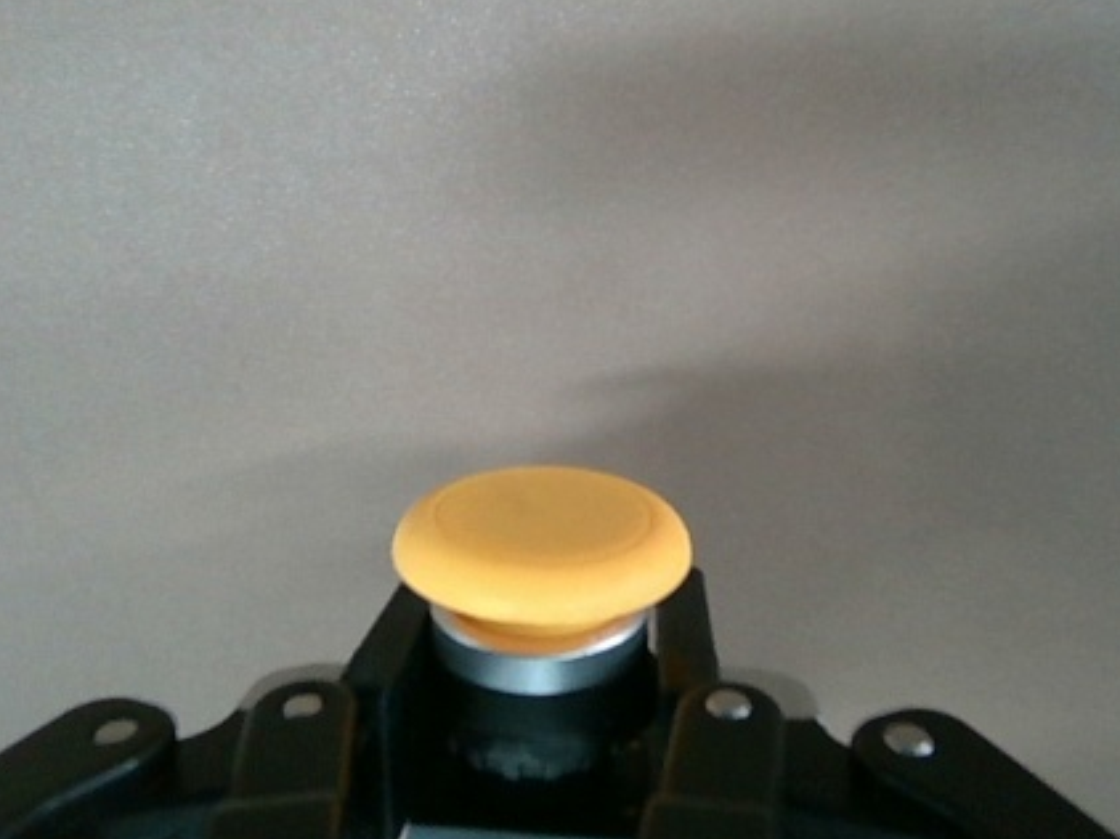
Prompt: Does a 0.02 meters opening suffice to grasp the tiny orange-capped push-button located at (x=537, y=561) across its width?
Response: no

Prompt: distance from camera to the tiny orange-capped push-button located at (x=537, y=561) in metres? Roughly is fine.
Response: 0.12 meters

